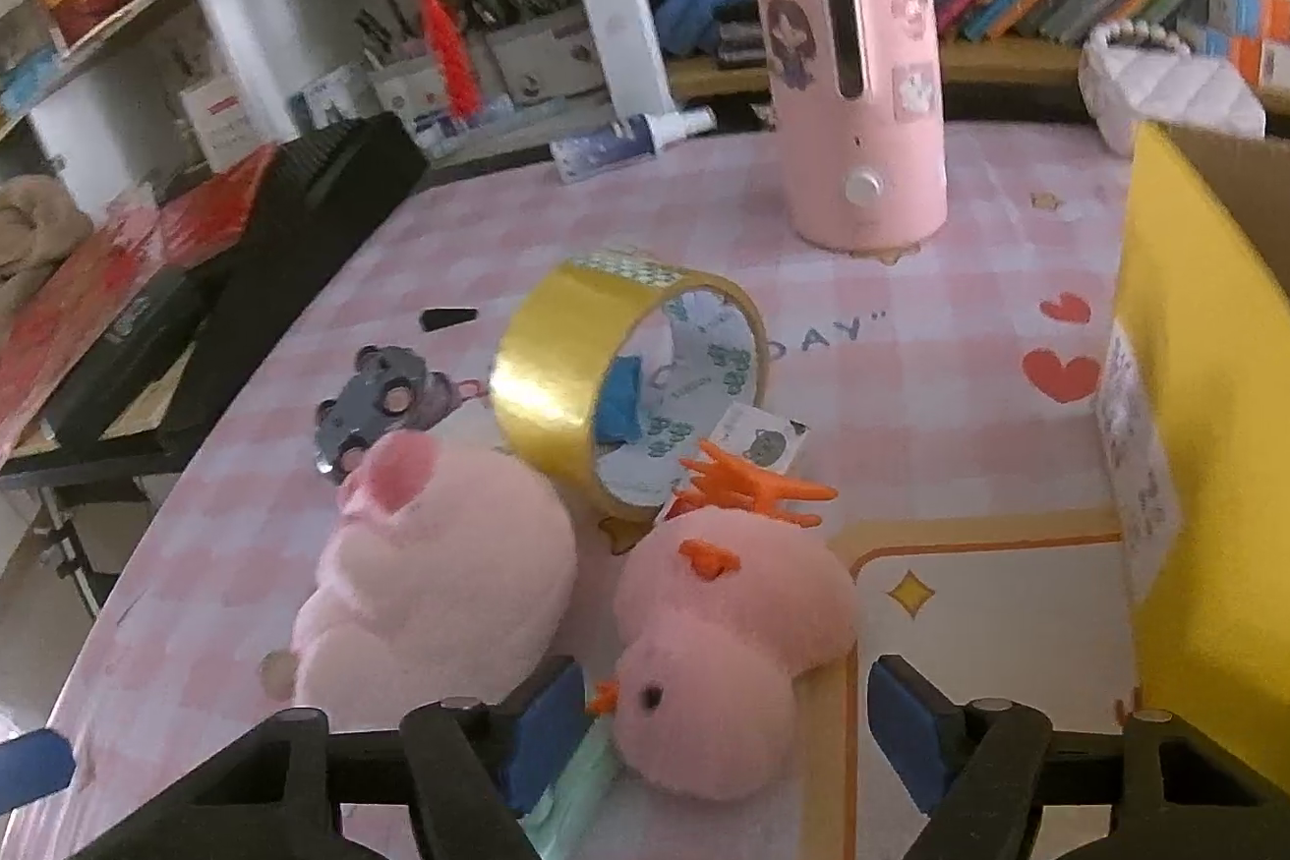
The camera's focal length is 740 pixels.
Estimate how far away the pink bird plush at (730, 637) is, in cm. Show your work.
Real size ≈ 7.2 cm
Edge pixels: (700, 797), (754, 513)
Size in the image = √((754 - 700)² + (797 - 513)²) = 289 px
Distance from the camera = focal length × real size / size in the image = 740 × 7.2 / 289 = 18.4 cm
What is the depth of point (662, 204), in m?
0.423
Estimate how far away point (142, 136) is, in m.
0.717
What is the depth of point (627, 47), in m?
0.448
